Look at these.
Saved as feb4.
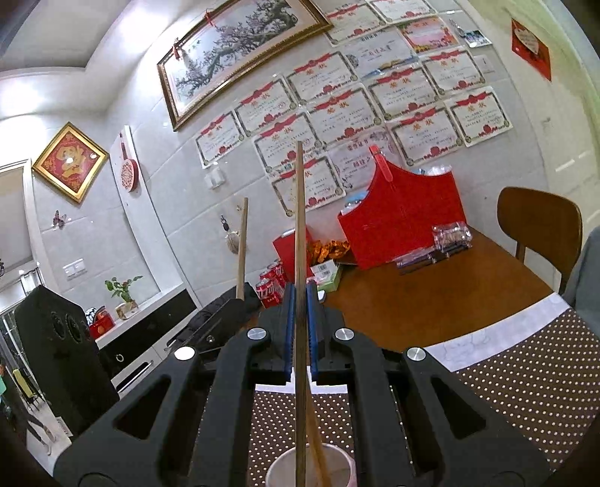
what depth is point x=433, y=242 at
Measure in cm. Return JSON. {"value_cm": 65.1}
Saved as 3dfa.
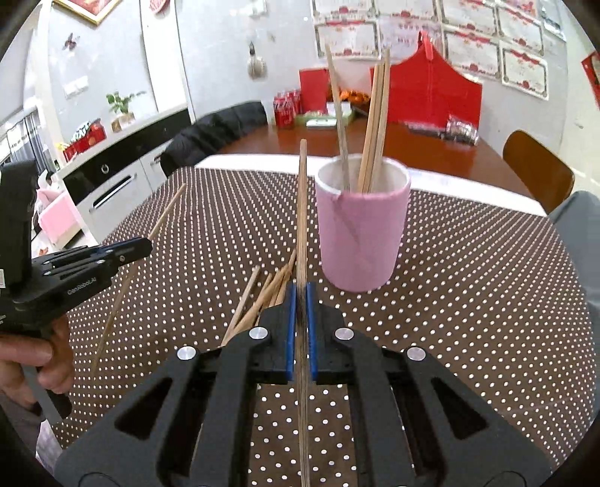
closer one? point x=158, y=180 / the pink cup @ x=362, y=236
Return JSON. {"value": "pink cup @ x=362, y=236"}
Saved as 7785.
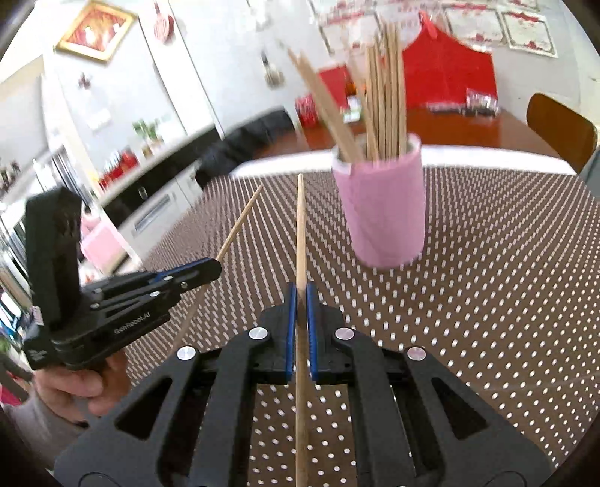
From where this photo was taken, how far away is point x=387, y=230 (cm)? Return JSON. {"value_cm": 19.0}
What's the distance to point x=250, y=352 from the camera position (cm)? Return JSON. {"value_cm": 6.8}
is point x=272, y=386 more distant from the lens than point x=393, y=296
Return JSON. {"value": false}
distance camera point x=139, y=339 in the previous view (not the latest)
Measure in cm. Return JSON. {"value_cm": 18.8}
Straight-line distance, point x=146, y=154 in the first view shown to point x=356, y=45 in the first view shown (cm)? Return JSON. {"value_cm": 135.1}
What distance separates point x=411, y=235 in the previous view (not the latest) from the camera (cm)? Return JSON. {"value_cm": 26.7}
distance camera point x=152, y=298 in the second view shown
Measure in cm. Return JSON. {"value_cm": 23.4}
